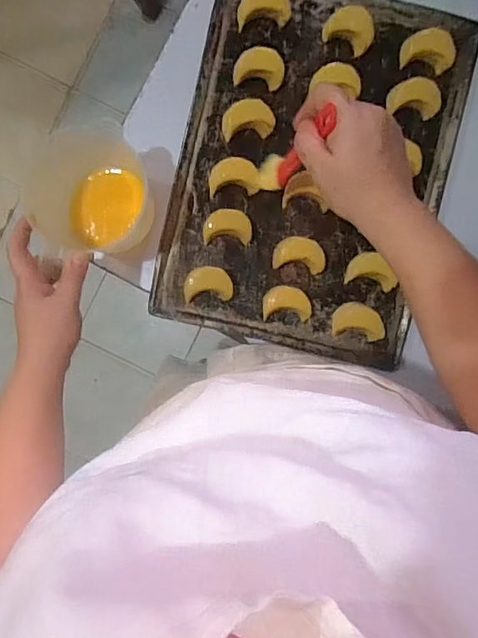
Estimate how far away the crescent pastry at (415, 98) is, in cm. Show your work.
Edge pixels: (386, 99), (441, 99)
Physical size: about 6.9 cm
Size in the image = 441 - 386 = 55 px
Focal length: about 490 px
Distance from the camera = focal length * physical size / size in the image = 490 * 6.9 / 55 = 61.5 cm
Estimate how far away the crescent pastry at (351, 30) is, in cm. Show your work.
Edge pixels: (327, 18), (372, 41)
Physical size: about 6.2 cm
Size in the image = sqrt((372 - 327)^2 + (41 - 18)^2) = 51 px
Distance from the camera = focal length * physical size / size in the image = 490 * 6.2 / 51 = 59.6 cm
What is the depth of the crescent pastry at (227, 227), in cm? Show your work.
Edge pixels: (202, 229), (252, 229)
Physical size: about 6.2 cm
Size in the image = 252 - 202 = 50 px
Distance from the camera = focal length * physical size / size in the image = 490 * 6.2 / 50 = 60.8 cm
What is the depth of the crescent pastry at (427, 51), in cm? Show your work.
Edge pixels: (399, 51), (456, 51)
Physical size: about 7.1 cm
Size in the image = 456 - 399 = 57 px
Distance from the camera = focal length * physical size / size in the image = 490 * 7.1 / 57 = 61.0 cm
